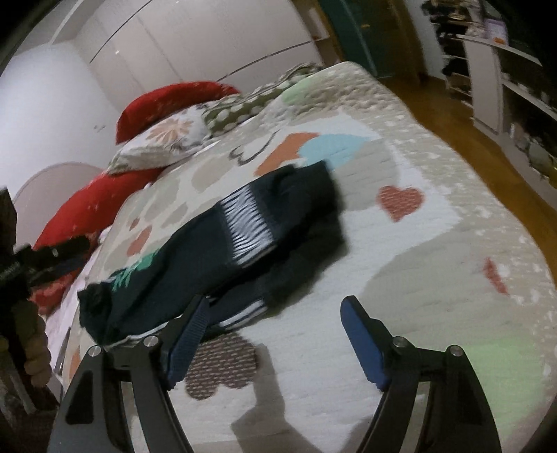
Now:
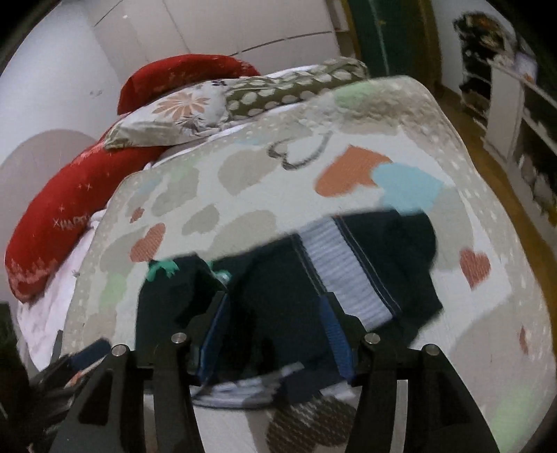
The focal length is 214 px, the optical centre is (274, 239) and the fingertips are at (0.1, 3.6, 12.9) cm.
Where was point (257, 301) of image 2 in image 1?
[187, 256]
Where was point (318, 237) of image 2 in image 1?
[233, 202]
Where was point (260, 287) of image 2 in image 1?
[190, 245]
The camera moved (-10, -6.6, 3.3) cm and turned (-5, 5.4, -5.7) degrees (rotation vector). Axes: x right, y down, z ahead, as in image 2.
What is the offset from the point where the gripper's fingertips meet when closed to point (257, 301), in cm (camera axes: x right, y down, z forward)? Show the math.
In image 1: (187, 256)
Lens distortion: small
Corrected for the turn = (187, 256) rotated by (5, -5.4, 5.7) degrees = (162, 228)
Shift in x = 162 - 257 = -95 px
Pixels from centre = 162 - 274 = -112 px
Depth = (focal length * move right - pixels from centre * move ahead) / shift = (214 * (-10) - (-112) * 3.3) / (-95) = (-2140 - (-369.6)) / (-95) = -1770.4 / (-95) = 18.6 cm
Right of the camera ~ -1.5 cm
Down from the camera ~ 5.6 cm
From the fingertips = (right, down, depth) - fingertips = (-1.5, 5.6, 18.6) - (0.1, 3.6, 12.9) = (-1.6, 2.0, 5.7) cm
Between the fingers? no
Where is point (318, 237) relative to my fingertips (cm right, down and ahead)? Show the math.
In image 1: (233, 202)
Lens distortion: small
Corrected for the turn = (233, 202) rotated by (5, -5.4, 5.7) degrees = (216, 176)
Shift in x = 216 - 318 = -102 px
Pixels from centre = 216 - 274 = -58 px
Depth = (focal length * move right - pixels from centre * move ahead) / shift = (214 * (-10) - (-58) * 3.3) / (-102) = (-2140 - (-191.4)) / (-102) = -1948.6 / (-102) = 19.1 cm
Right of the camera = (x - centre x) * depth / focal length = (318 - 274) * 19.1 / 214 = 3.9 cm
Down from the camera = (y - centre y) * depth / focal length = (237 - 239) * 19.1 / 214 = -0.2 cm
From the fingertips = (right, down, depth) - fingertips = (3.9, -0.2, 19.1) - (0.1, 3.6, 12.9) = (3.8, -3.8, 6.2) cm
Between the fingers? no
